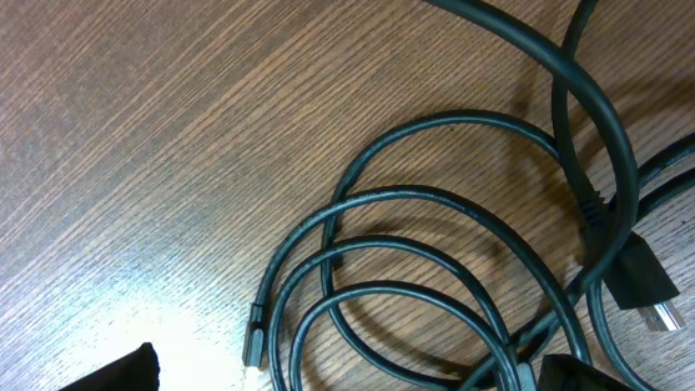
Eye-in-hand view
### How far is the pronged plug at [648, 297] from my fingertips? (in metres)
0.103

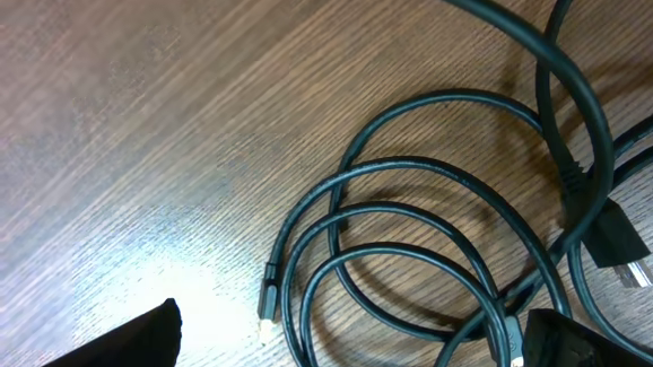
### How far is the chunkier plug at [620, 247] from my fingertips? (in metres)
0.103

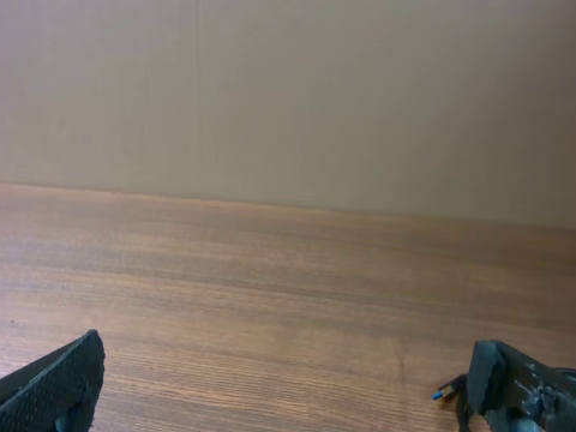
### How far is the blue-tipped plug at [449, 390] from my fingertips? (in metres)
0.275

